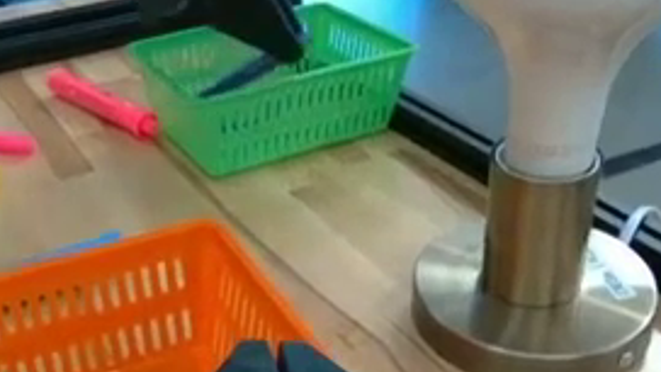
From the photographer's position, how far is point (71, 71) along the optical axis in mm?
619

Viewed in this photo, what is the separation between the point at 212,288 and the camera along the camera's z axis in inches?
12.36

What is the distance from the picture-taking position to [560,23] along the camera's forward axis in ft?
0.85

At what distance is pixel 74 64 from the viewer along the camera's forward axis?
0.63 meters

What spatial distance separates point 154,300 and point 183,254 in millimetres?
22

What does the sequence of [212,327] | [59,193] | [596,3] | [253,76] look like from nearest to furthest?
[596,3] < [212,327] < [59,193] < [253,76]

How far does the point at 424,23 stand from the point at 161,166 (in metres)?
2.85

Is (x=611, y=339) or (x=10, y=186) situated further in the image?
(x=10, y=186)

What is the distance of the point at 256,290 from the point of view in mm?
284

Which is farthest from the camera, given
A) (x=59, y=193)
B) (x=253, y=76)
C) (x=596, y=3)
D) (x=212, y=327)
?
(x=253, y=76)

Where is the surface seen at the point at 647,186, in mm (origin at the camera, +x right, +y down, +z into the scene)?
(807, 6, 2189)

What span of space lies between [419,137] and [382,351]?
190 mm

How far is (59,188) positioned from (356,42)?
0.22 meters

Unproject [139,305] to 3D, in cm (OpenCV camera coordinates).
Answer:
(-7.7, 4.8, 31.0)

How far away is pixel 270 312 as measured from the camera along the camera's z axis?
0.902ft

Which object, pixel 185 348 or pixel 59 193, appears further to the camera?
pixel 59 193

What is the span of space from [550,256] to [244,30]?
226mm

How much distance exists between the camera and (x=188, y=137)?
46.9 cm

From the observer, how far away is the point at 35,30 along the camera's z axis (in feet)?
2.17

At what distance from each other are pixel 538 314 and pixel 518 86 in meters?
0.10

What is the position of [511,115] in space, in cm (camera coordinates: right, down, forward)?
(6.5, -2.5, 30.6)

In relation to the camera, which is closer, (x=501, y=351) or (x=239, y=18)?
(x=501, y=351)

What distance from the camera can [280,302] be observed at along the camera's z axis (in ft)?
0.89
